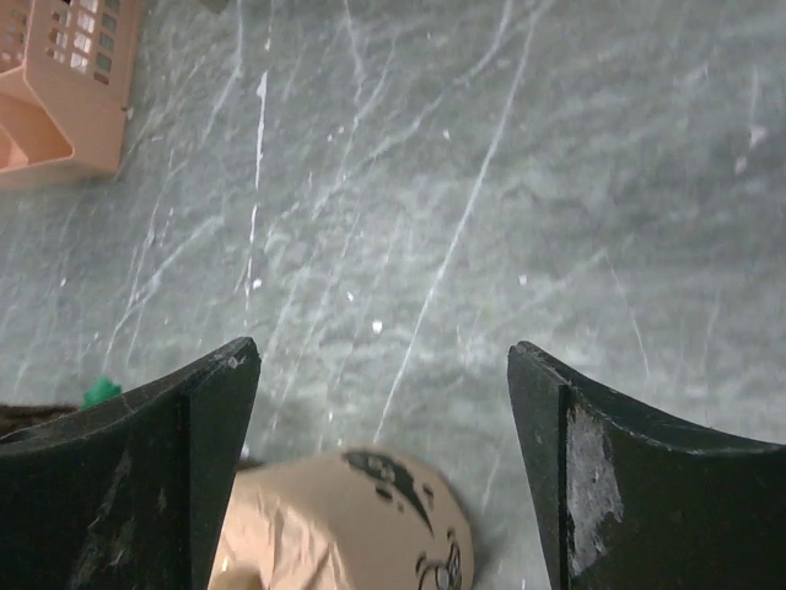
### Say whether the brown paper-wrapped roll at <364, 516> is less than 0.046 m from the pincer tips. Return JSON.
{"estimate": false}

